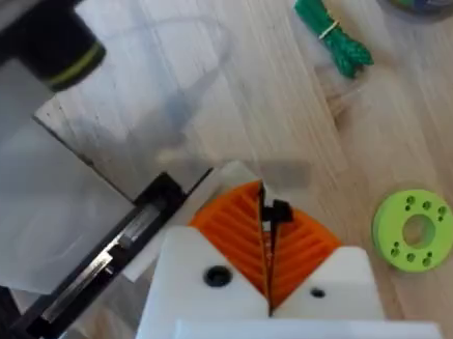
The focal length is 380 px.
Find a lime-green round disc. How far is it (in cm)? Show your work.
Location: (418, 257)
Endpoints: (414, 190), (414, 272)
Apparent size = 272 - 190 = 82 px
Physical size ≈ 8.7 cm
Depth = focal length * physical size / apparent size = 380 * 8.7 / 82 = 40.3 cm
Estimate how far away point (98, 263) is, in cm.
18.6
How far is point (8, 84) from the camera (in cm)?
10.1
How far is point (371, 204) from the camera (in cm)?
41.2
